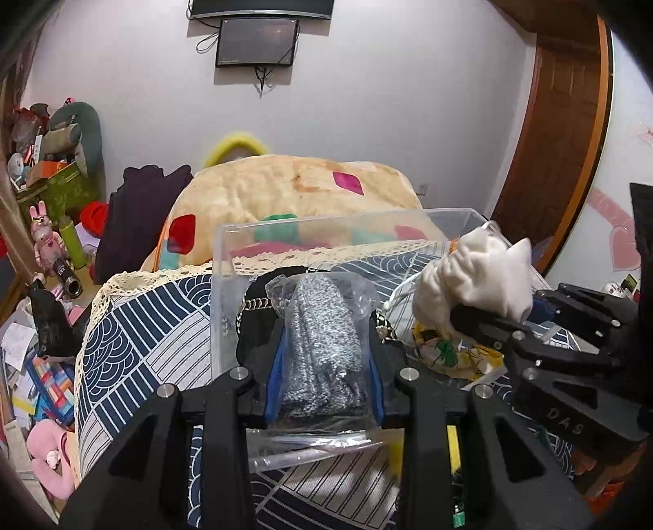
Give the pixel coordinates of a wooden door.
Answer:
(559, 135)

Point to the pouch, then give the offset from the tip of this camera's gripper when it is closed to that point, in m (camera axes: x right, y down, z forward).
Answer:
(477, 277), offset (0.080, -0.027, -0.014)

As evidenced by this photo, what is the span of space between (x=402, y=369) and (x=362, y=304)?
53 millimetres

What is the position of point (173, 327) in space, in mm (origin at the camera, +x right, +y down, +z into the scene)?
(-138, 57, 189)

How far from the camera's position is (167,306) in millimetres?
206

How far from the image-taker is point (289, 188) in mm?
597

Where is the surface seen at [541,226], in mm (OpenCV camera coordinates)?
(1685, -299, 1423)

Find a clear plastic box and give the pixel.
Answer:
[229, 261]

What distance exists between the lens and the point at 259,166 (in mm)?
641

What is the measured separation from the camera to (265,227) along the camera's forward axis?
0.185 metres

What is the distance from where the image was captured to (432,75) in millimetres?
1164

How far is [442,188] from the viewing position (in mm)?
1777

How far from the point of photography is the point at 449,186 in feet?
5.844

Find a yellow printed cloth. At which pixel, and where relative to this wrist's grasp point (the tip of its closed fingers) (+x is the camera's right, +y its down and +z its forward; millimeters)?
[456, 350], offset (99, 31, 34)

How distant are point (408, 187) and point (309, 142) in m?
0.817

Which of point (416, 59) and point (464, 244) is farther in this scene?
point (416, 59)

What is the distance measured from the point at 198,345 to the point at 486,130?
2202mm

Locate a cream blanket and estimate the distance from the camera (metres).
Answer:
(294, 188), 0.600 metres

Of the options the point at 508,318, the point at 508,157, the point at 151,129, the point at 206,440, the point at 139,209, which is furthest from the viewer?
the point at 508,157

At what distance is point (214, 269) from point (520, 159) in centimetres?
239.3

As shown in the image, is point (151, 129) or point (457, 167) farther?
point (457, 167)

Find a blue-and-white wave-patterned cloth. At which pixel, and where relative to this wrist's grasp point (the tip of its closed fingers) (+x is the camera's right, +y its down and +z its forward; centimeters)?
(143, 326), offset (-17.2, 2.4, 5.2)

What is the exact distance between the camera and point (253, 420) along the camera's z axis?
0.062 meters
